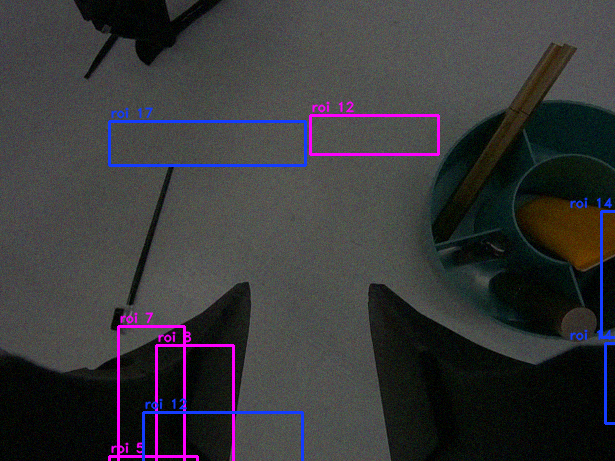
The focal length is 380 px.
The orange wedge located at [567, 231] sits 21.2 centimeters from the camera.
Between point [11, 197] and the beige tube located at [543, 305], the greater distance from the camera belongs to point [11, 197].
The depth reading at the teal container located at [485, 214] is 26.5 centimeters.
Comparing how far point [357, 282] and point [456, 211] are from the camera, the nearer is point [456, 211].
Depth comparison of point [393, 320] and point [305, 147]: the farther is point [305, 147].
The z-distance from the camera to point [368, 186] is 34.5 centimeters.
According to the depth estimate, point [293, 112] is 36.8 centimeters from the camera.
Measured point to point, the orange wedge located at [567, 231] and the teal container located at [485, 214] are 5.9 centimeters apart.
